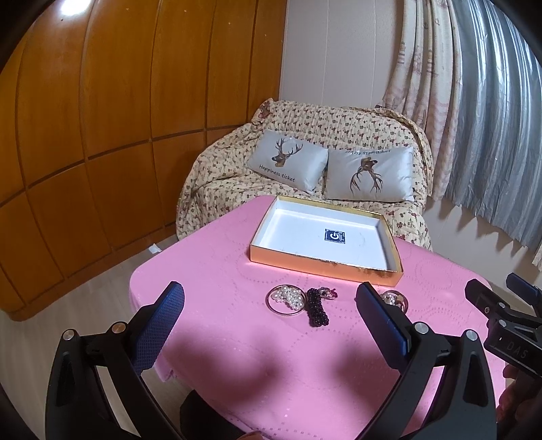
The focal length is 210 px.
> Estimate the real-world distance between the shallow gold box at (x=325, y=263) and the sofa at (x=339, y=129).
About 1119 millimeters.
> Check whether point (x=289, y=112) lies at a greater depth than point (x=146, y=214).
Yes.
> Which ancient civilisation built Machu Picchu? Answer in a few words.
The Inca
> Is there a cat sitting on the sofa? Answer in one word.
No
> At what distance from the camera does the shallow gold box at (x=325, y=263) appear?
354 millimeters from the camera.
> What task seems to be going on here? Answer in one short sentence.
Small items on a table seem to be getting sorted into an open box.
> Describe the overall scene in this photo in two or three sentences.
A table with a pink covering holds an open, shallow box with a white inside and a few small objects lying in front of it. Behind it is a sofa with a floral cover and two cushions showing stags, with curtains to the right and brown wooden panelling to the left. Black gripper parts reach in from the bottom and right of the view.
